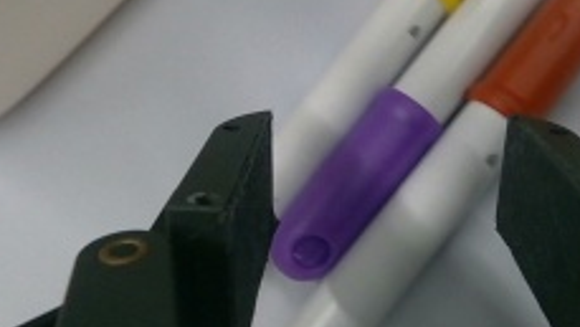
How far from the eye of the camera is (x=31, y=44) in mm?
148

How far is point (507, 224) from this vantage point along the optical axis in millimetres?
105

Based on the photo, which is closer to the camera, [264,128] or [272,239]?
[264,128]

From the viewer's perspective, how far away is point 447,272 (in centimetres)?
12.4

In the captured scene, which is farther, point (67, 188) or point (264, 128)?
point (67, 188)

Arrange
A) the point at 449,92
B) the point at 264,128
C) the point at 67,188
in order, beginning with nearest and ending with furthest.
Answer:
the point at 264,128
the point at 449,92
the point at 67,188

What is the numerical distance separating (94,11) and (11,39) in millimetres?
23

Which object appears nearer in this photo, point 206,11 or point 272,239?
point 272,239

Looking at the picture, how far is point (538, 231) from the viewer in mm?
83

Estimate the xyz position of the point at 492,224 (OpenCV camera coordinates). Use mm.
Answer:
(46, 14, 124)

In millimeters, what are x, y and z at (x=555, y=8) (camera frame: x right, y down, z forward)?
(60, -35, 117)

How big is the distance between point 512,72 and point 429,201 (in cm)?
3.4

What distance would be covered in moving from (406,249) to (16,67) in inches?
4.40

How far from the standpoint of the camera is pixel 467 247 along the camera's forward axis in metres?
0.12

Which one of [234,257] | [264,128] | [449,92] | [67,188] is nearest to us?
[234,257]

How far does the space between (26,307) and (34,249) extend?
15 mm

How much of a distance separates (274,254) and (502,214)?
0.05m

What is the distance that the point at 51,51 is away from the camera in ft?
0.51

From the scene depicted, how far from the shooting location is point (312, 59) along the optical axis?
0.481 ft

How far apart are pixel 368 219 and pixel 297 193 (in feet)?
0.06

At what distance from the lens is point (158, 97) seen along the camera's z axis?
158 mm

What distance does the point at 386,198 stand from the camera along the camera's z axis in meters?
0.12

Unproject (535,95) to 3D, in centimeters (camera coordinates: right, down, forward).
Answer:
(5.4, -1.5, 11.6)
